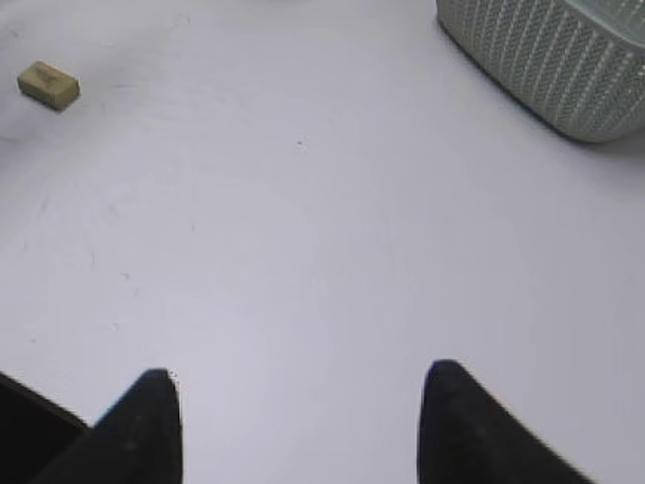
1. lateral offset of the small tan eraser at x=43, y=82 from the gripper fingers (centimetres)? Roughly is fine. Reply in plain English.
The off-center distance of the small tan eraser at x=43, y=82 from the gripper centerline is 16 cm to the left.
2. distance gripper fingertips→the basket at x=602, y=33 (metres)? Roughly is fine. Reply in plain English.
The gap from the gripper tips to the basket at x=602, y=33 is around 0.38 m.
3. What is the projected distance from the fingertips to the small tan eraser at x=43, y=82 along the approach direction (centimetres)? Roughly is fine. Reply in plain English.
Moving straight along its axis, the tool tip reaches the level of the small tan eraser at x=43, y=82 after 38 cm.
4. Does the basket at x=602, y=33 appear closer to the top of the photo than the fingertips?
Yes.
